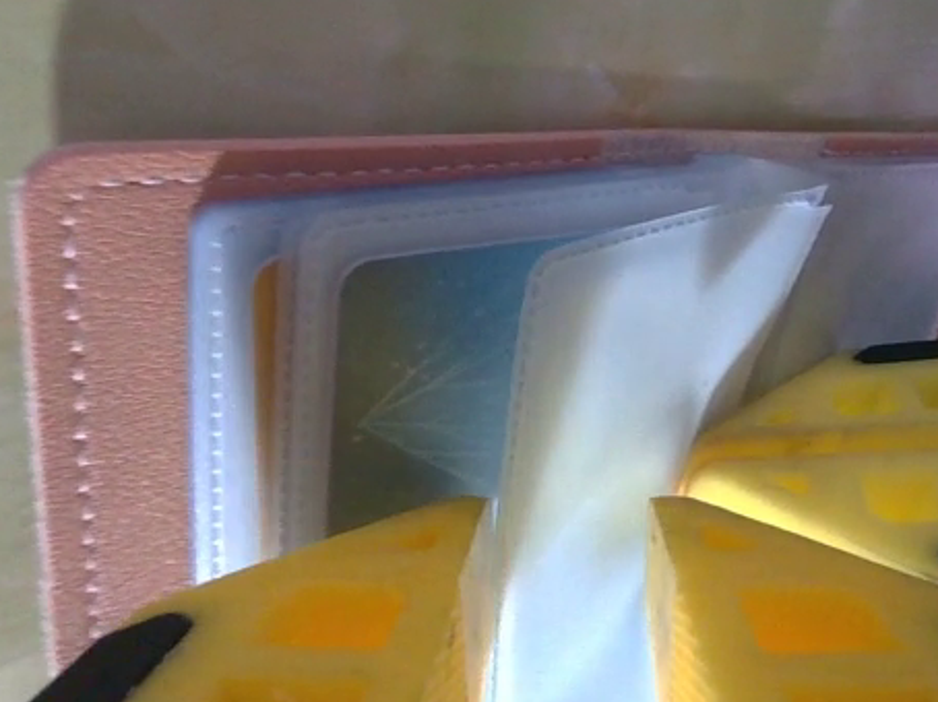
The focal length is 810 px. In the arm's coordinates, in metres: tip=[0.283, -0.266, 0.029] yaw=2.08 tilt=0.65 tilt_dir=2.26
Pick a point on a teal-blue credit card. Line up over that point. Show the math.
Teal-blue credit card: at (405, 378)
Spot straight below the gripper: (540, 459)
Error right in the picture: about -0.017 m
Error up in the picture: about 0.017 m
Picture right, in the arm's axes = (cos(yaw), sin(yaw)) = (cos(2.08), sin(2.08)) = (-0.487, 0.873)
Picture up, in the arm's axes = (-sin(yaw), cos(yaw)) = (-0.873, -0.487)
Move = error right * picture right + error up * picture up = -0.017 * (-0.487, 0.873) + 0.017 * (-0.873, -0.487) = (-0.007, -0.023) m
New position = tip + move = (0.283, -0.266) + (-0.007, -0.023) = (0.276, -0.289) m
Length of the move = sqrt((-0.007)^2 + (-0.023)^2) = 0.024 m
Already lined up (within 0.02 m)? 0.024 >= 0.02, so no
